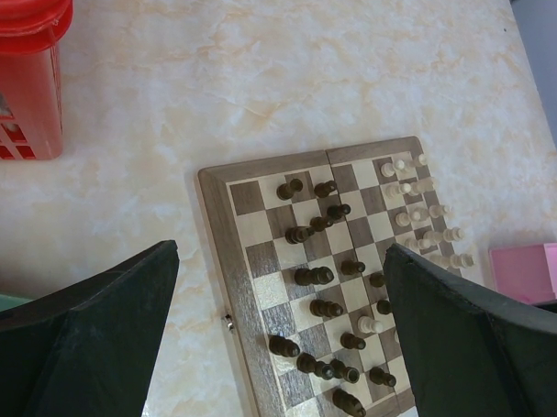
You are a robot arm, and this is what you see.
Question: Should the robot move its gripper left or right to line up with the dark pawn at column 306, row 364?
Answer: right

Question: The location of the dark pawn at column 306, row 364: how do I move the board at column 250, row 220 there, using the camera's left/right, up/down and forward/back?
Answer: 0.053 m right / 0.131 m down / 0.022 m back

